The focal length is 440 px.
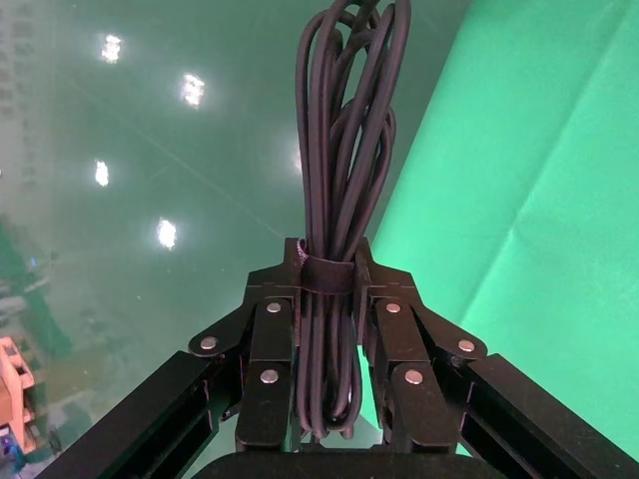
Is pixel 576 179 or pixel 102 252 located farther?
pixel 102 252

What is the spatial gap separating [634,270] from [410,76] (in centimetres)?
24.3

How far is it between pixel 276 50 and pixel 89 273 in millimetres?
734

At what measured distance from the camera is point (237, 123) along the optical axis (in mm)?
558

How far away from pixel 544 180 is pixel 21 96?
1126 mm

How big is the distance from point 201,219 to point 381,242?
1.023 ft

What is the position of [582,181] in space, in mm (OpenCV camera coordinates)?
(203, -45, 342)

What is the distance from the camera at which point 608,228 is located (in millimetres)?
337

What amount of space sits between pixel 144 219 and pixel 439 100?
0.559 meters

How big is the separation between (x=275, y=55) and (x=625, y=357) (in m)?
0.446

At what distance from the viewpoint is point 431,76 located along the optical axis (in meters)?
0.394

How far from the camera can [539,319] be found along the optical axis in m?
0.382

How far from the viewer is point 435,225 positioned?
0.422 meters

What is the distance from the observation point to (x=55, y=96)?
0.878 metres

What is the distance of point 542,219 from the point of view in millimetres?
364

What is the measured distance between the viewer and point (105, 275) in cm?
91.3

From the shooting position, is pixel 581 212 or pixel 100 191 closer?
pixel 581 212

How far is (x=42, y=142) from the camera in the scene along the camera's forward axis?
972mm

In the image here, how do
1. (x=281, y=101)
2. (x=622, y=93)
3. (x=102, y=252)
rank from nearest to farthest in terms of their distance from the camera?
(x=622, y=93), (x=281, y=101), (x=102, y=252)

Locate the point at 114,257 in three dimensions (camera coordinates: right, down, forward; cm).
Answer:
(-41.8, 3.8, 86.5)

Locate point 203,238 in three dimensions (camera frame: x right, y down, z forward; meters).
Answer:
(-0.179, -0.002, 0.659)

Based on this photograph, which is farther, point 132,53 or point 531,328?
point 132,53

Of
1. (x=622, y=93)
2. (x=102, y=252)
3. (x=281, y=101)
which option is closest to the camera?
(x=622, y=93)
